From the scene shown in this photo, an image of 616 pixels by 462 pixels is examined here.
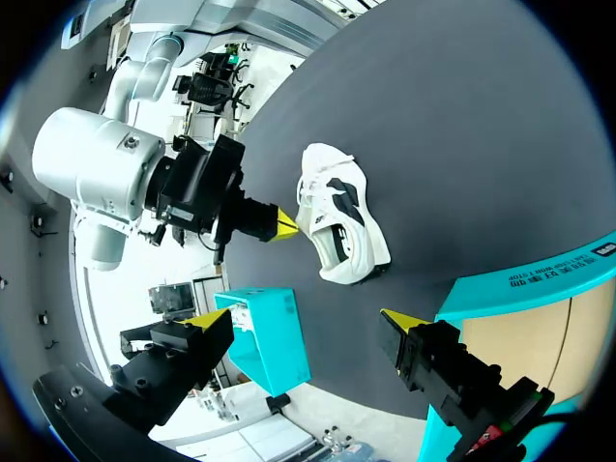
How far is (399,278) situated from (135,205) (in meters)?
0.384

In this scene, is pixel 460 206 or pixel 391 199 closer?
pixel 460 206

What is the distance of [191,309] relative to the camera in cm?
228.5

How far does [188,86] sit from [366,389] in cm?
322.1

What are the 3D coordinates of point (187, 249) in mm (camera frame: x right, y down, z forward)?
(-1892, 286, 2794)

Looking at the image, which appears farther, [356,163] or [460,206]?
[356,163]

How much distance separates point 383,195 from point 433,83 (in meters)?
0.238

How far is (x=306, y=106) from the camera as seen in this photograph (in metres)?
0.479

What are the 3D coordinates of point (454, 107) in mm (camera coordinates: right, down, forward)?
(235, -199, 217)

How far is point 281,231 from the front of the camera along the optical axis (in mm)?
261

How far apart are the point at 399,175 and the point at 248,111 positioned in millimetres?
2915

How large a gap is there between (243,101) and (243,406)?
460.9 centimetres

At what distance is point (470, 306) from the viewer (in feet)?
0.436

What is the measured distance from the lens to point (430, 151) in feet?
0.871

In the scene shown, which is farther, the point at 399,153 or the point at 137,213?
the point at 399,153

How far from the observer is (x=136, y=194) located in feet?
0.459

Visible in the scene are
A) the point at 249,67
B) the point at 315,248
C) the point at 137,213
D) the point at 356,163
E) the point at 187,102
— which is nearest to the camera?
the point at 137,213

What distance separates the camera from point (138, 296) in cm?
210.9

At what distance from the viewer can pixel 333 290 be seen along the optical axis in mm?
438

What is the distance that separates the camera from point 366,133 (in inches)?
14.00

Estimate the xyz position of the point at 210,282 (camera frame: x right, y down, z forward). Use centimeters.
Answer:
(-157.0, 82.6, 294.5)

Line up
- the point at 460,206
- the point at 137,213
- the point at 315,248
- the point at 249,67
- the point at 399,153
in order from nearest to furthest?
the point at 137,213 < the point at 460,206 < the point at 399,153 < the point at 315,248 < the point at 249,67

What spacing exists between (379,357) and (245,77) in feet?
13.104
